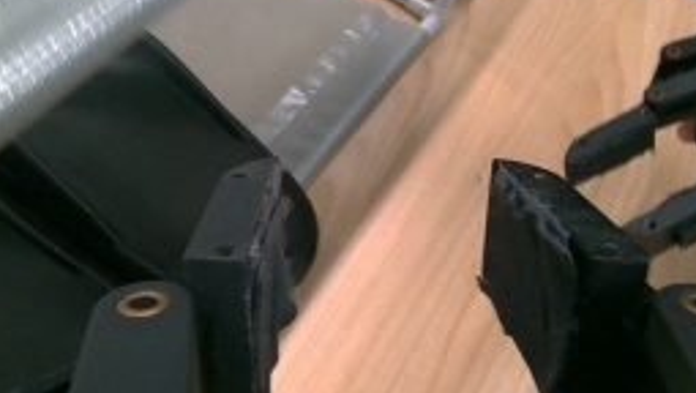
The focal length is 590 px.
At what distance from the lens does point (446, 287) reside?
0.310 meters

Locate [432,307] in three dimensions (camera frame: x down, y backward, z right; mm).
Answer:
(56, -303, 43)

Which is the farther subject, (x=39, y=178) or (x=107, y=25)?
(x=39, y=178)

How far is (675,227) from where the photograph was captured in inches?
8.58

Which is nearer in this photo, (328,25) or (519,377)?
(519,377)

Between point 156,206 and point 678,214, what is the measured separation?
208 mm

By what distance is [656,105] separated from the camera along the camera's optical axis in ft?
0.795

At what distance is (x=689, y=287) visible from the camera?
73mm

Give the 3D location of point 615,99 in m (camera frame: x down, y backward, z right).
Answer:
(-0.065, -0.405, 0.180)

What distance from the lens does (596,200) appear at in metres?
0.357

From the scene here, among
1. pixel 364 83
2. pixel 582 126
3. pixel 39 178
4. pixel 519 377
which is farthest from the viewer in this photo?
pixel 582 126

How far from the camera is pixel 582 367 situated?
0.078m

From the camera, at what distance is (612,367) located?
0.256 feet

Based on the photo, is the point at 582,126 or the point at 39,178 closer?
the point at 39,178

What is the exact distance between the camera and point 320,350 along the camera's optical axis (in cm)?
28.0

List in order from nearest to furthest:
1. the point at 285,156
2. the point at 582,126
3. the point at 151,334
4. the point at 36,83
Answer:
the point at 151,334 < the point at 36,83 < the point at 285,156 < the point at 582,126

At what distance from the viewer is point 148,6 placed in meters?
0.105

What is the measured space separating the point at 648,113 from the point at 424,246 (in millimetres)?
126

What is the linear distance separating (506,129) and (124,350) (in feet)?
1.104

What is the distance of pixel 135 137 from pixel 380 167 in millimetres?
135

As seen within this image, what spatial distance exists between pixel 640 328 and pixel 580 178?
188 millimetres

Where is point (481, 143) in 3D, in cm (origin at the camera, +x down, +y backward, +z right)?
(-3.2, -36.3, 8.0)

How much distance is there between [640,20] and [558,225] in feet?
1.438
